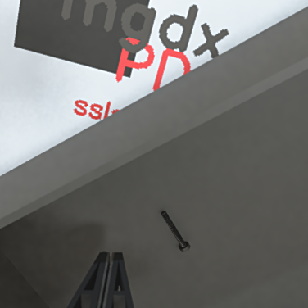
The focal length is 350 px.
Query: What's the z-distance of the bolt at (183, 244) from the camera?
(1) 18.1cm (2) 28.2cm (3) 11.6cm (4) 44.0cm
Result: 1
Query: In this picture, how far from the camera is the bin at (259, 184)?
(1) 8.5cm (2) 35.3cm (3) 4.2cm (4) 17.3cm
Result: 4
Query: Point (197, 25) is how far from the camera?
(1) 53.9cm (2) 28.2cm (3) 14.8cm
Result: 3
Query: Could you estimate how far point (134, 98) is from the camera?
(1) 31.9cm (2) 15.9cm (3) 63.9cm (4) 7.9cm
Result: 2
Query: Measure point (197, 25) to the bolt at (183, 244), straight line.
(1) 16.5cm (2) 6.8cm (3) 10.6cm (4) 4.4cm
Result: 3
Query: Estimate how far from the lens point (241, 145) is.
(1) 16.5cm (2) 31.3cm
Result: 1
Query: Any idea how far point (286, 14) is from the bin at (259, 184)?
(1) 11.0cm (2) 7.8cm (3) 5.6cm (4) 15.5cm
Result: 2
